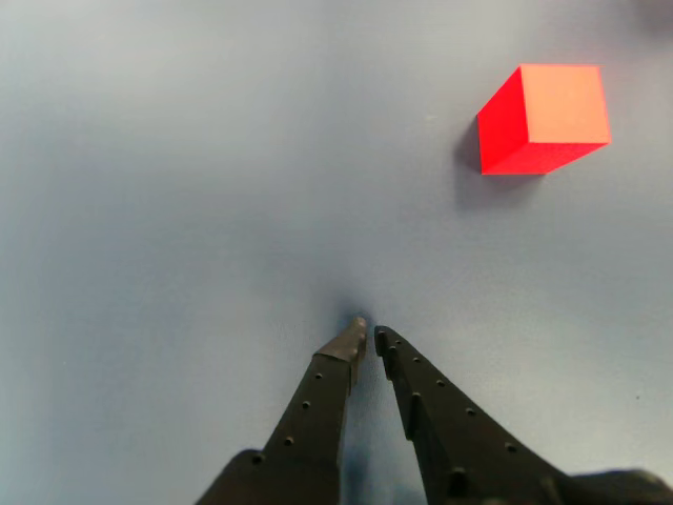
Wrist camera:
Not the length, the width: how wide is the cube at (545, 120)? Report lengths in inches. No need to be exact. 2
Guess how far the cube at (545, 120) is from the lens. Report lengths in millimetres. 123
